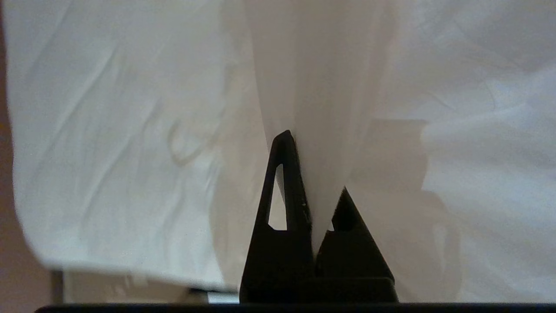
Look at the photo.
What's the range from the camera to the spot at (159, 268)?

34.0 cm from the camera.

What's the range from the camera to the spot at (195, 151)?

30.7 cm from the camera.

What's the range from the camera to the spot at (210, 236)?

30.7 cm from the camera.

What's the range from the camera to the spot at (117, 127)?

34.2 cm from the camera.

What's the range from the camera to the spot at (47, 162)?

39.2 cm from the camera.

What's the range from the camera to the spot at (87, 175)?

36.1 cm from the camera.

